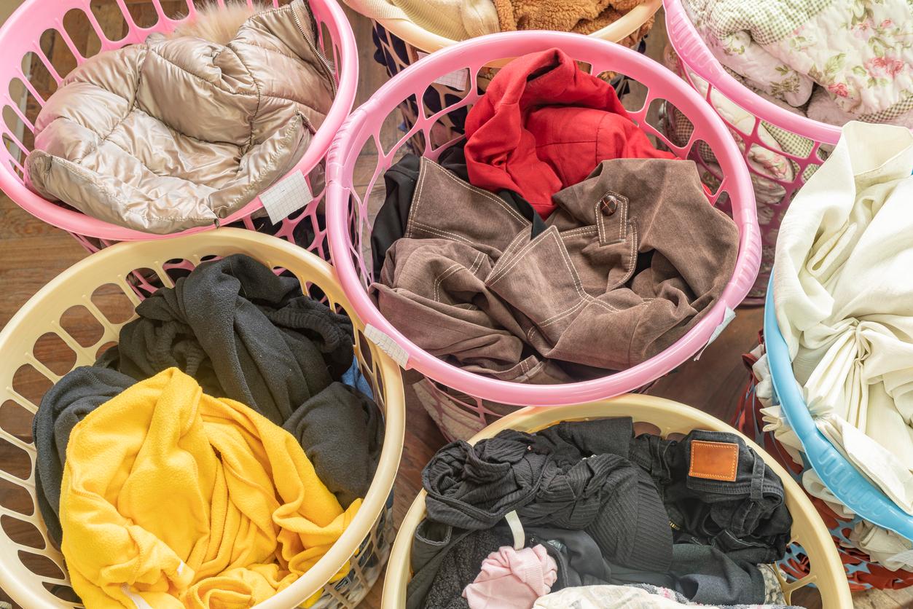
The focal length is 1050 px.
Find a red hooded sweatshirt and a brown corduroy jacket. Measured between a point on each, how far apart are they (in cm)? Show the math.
Red hooded sweatshirt: pixel (548, 129), depth ≈ 115.1 cm
Brown corduroy jacket: pixel (559, 274), depth ≈ 107.4 cm
Difference across the image ≈ 16.2 cm
Depth difference = 115.1 - 107.4 = 7.7 cm
Total distance = √(difference across the image² + depth difference²) = √(16.2² + 7.7²) = 17.9 cm
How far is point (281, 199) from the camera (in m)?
1.045
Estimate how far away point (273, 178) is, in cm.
105.7
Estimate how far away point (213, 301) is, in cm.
103.8
